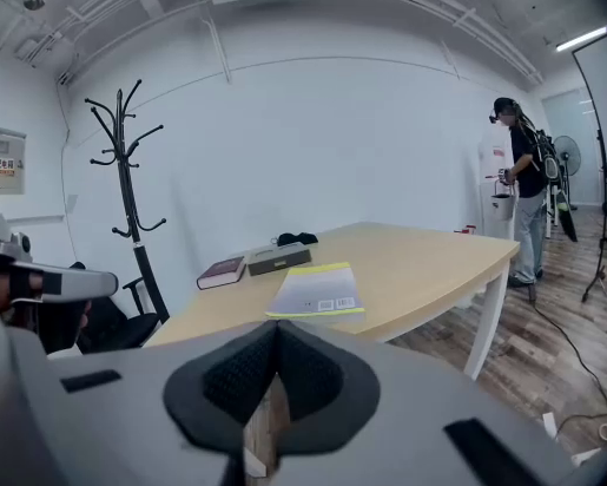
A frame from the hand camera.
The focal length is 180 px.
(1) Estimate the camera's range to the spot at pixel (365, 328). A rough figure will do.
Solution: approx. 27 cm
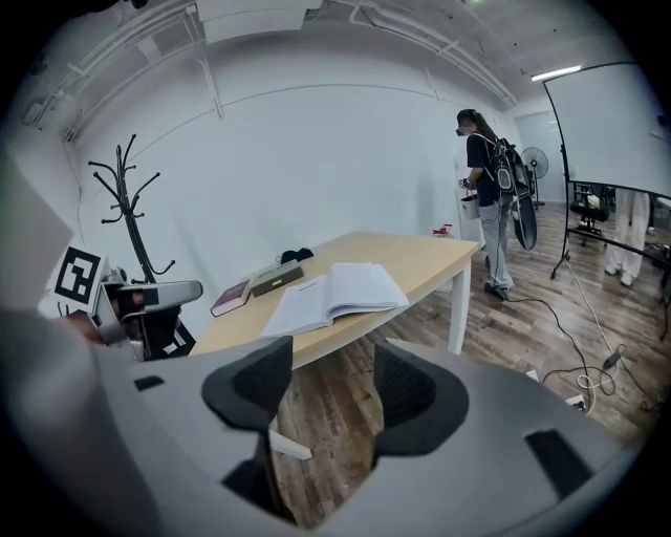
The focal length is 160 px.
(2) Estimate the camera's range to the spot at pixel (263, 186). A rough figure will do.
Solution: approx. 105 cm
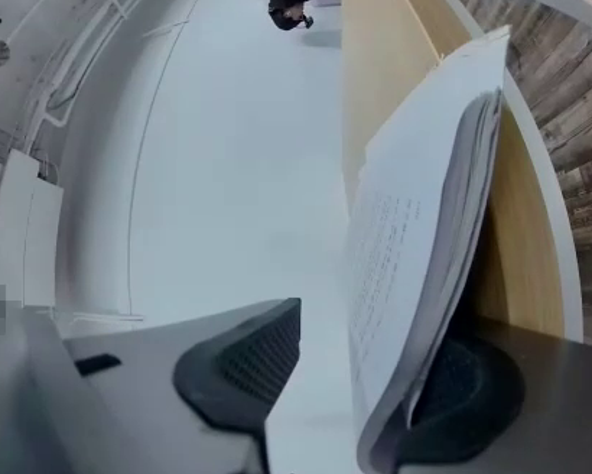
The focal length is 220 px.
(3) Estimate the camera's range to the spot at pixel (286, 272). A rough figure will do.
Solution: approx. 109 cm
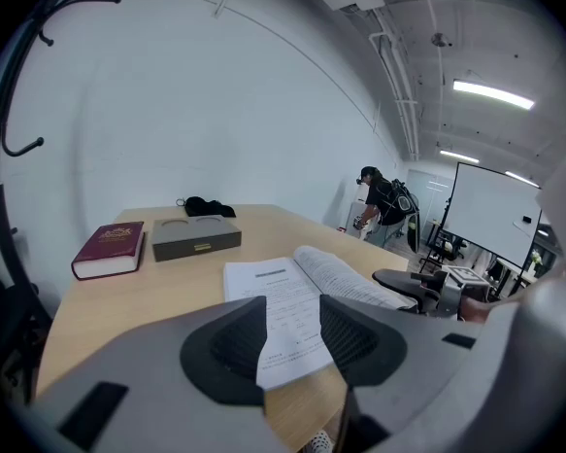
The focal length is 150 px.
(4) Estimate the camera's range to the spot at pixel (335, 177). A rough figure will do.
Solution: approx. 169 cm
